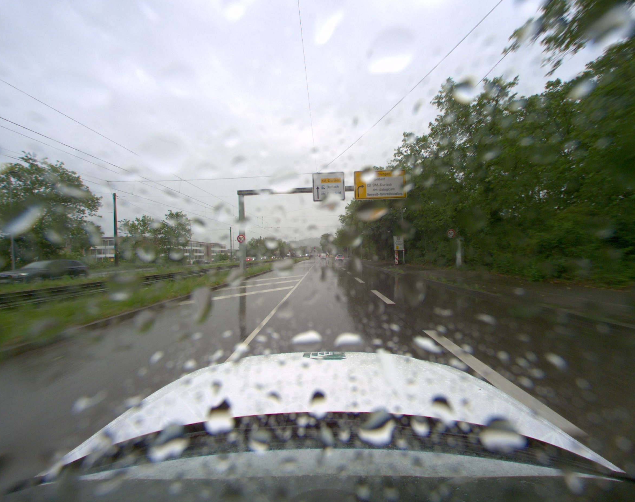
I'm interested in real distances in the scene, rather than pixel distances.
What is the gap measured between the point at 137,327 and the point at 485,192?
59.1 ft

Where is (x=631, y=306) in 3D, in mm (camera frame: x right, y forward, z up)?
(7446, 6089, -1308)

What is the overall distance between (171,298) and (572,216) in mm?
16013

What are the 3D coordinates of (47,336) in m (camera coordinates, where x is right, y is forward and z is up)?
(-4.78, 4.68, -1.49)

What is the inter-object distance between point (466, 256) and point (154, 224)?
53.2m

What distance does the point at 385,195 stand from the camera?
59.8 ft

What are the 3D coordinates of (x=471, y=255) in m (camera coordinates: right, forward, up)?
(10.34, 17.37, -0.27)

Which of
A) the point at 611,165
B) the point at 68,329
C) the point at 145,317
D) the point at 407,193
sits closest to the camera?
the point at 68,329

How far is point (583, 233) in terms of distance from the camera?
10352 millimetres

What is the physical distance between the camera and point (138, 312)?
6868 millimetres

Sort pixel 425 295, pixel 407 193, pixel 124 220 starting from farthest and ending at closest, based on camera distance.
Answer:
pixel 124 220
pixel 425 295
pixel 407 193

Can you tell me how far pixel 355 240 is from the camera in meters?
18.7

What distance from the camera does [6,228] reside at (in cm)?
2726

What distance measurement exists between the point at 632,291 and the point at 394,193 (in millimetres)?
12376

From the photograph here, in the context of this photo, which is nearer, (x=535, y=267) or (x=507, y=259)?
(x=535, y=267)

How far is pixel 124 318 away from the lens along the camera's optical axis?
641cm

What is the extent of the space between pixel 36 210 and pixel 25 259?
5351mm

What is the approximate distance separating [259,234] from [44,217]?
2833 cm

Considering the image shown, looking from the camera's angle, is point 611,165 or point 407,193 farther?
point 407,193

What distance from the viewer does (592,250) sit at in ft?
32.1

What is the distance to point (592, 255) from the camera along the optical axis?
9.82 meters

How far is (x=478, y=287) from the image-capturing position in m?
9.99

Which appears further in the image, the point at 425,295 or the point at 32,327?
the point at 425,295
